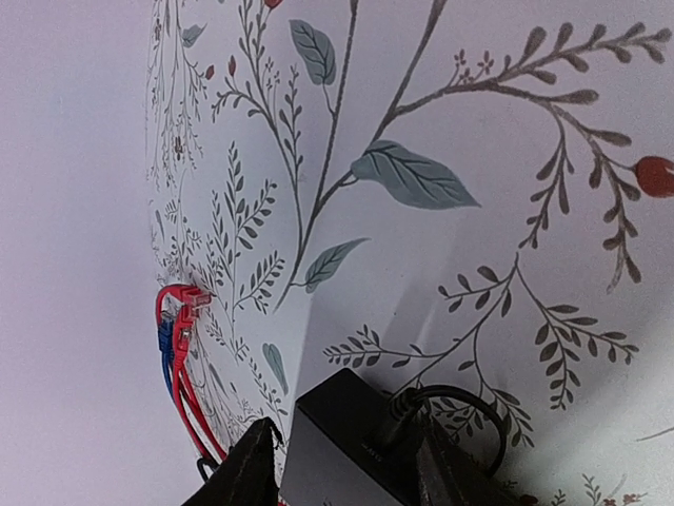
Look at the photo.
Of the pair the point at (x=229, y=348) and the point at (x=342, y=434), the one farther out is the point at (x=229, y=348).
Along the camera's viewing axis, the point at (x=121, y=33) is 19.2 centimetres out.
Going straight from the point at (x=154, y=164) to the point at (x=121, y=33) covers 10.6 centimetres.
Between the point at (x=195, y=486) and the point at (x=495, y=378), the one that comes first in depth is the point at (x=495, y=378).
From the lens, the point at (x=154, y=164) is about 24.7 centimetres away.
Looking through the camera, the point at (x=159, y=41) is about 19.6 centimetres away.
